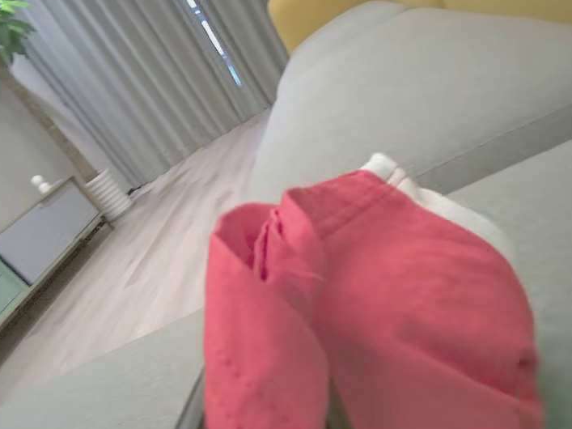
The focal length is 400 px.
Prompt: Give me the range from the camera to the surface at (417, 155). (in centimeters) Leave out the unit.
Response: 48

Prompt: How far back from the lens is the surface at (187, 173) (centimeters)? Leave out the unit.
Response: 312

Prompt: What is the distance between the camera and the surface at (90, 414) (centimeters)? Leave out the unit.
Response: 31

